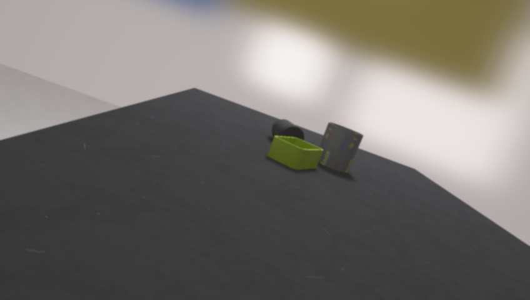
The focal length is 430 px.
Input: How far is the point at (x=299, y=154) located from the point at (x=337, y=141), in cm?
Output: 15.8cm.
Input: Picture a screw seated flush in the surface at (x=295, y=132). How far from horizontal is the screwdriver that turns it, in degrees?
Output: 0°.
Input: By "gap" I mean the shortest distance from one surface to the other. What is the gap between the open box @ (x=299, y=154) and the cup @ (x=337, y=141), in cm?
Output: 5.6cm.
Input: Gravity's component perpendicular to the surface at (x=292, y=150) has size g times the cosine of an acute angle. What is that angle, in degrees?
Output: 90°.
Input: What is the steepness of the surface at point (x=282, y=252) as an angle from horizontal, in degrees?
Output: 0°.
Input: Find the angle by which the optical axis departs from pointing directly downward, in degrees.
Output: 80°.
